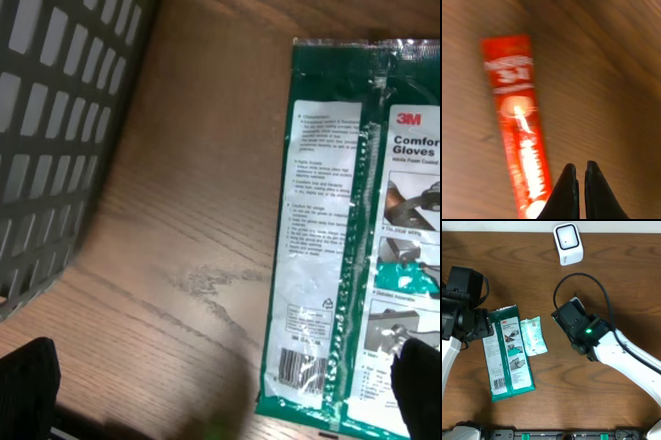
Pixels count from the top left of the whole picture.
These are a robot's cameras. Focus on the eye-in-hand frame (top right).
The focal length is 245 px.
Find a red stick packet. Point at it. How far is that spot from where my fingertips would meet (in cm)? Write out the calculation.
Where the fingertips would meet: at (576, 184), depth ≈ 9.5 cm
Red stick packet: at (519, 141), depth ≈ 18.3 cm
Forward = object depth − fingertip depth = 18.3 − 9.5 = 8.8 cm
Right of the fingertips ≈ -4.3 cm
Down from the fingertips ≈ 0.0 cm
Straight-line distance = √(forward² + right² + down²) = √(8.8² + (-4.3)² + 0.0²) = 9.8 cm
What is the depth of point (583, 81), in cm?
21.3
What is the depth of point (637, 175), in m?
0.25
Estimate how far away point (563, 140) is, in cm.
20.7
